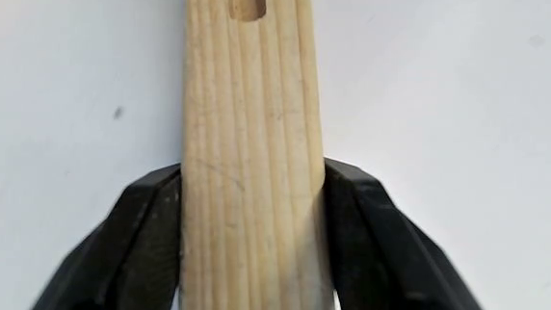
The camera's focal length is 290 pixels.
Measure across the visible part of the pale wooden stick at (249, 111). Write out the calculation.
True size ≈ 3.9 cm
Edge pixels: (185, 111), (318, 111)
Size in the image = 318 - 185 = 133 px
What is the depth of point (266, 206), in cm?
8.0
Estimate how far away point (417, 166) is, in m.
0.101
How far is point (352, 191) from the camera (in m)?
0.070
